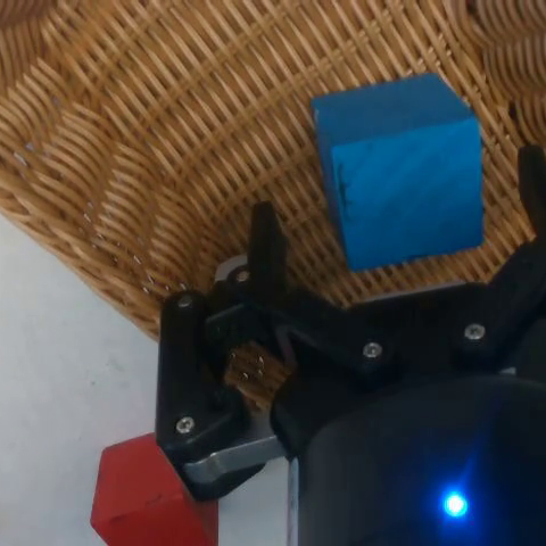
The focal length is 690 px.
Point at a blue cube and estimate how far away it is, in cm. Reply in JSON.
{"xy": [403, 171], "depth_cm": 22.8}
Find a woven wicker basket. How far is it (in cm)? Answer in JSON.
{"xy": [117, 148], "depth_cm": 26.4}
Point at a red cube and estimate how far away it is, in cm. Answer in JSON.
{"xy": [146, 501], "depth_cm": 34.6}
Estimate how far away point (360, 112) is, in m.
0.241
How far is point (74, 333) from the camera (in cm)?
33.7
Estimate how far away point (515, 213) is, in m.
0.312
